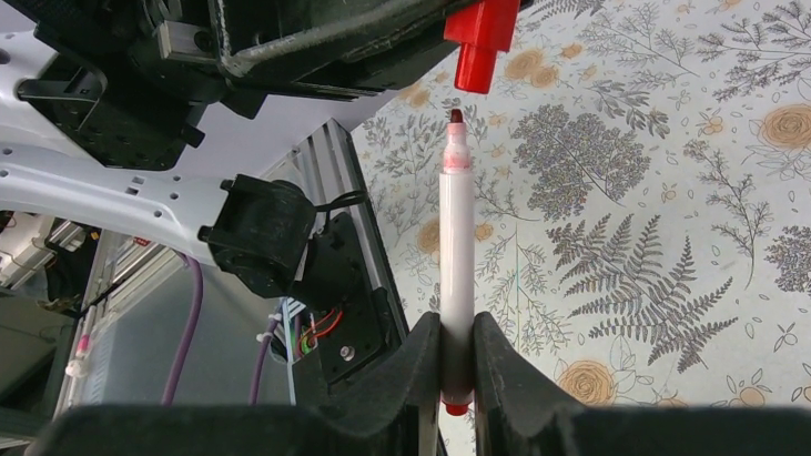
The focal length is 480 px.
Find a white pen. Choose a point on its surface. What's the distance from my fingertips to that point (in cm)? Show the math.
Where the fingertips would meet: pixel (456, 321), depth: about 14.9 cm
White pen: pixel (456, 179), depth: about 11.9 cm
Forward = object depth - fingertip depth = 11.9 - 14.9 = -3.0 cm
Right of the fingertips: about 0.0 cm
Down from the fingertips: about -3.9 cm
Distance = sqrt(forward^2 + right^2 + down^2) = sqrt((-3.0)^2 + 0.0^2 + (-3.9)^2) = 4.9 cm
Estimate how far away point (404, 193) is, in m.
0.528
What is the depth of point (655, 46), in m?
0.439
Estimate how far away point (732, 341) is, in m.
0.293
